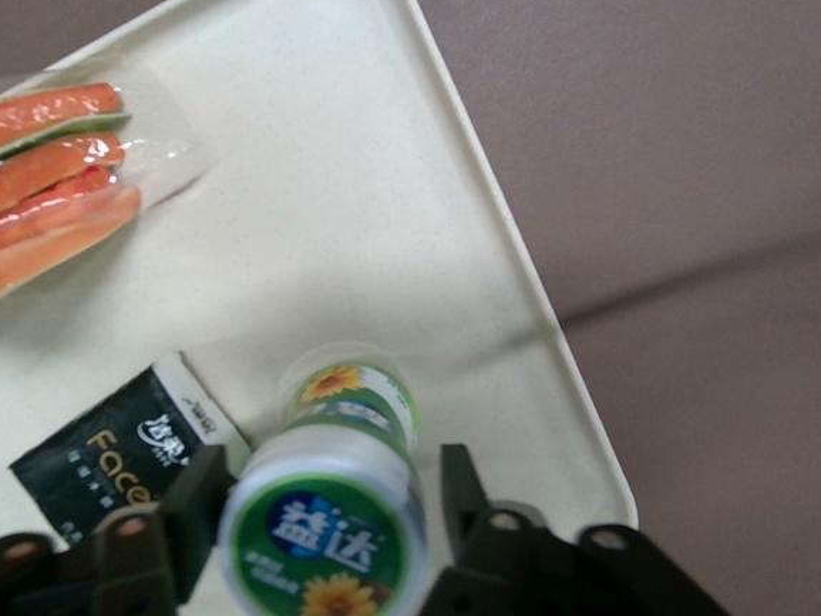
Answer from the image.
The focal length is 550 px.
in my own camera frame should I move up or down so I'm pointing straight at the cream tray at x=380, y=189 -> Up.
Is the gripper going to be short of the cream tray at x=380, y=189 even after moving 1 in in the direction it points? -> Yes.
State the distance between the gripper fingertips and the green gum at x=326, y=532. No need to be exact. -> ~1 in.
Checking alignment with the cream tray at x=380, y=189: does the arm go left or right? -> Right.
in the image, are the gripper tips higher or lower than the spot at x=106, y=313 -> Lower.
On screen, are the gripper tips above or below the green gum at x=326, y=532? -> Above.
